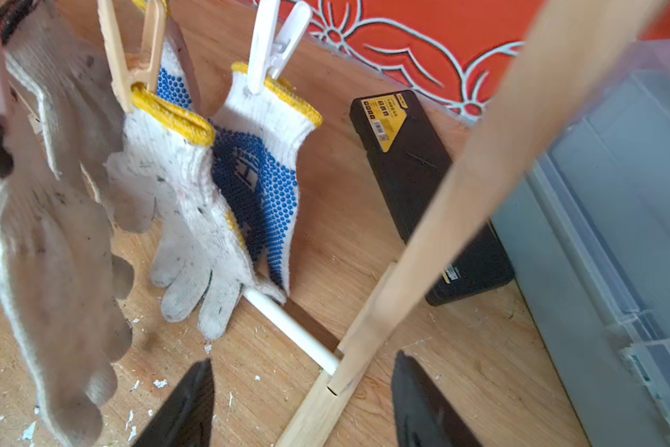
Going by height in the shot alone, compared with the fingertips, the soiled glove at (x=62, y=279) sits higher.
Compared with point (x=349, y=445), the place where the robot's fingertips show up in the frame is higher.
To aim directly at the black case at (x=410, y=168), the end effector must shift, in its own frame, down.
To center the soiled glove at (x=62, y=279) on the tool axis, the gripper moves 4.8 inches to the left and 1.3 inches down.
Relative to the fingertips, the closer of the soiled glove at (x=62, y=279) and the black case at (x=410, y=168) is the soiled glove.
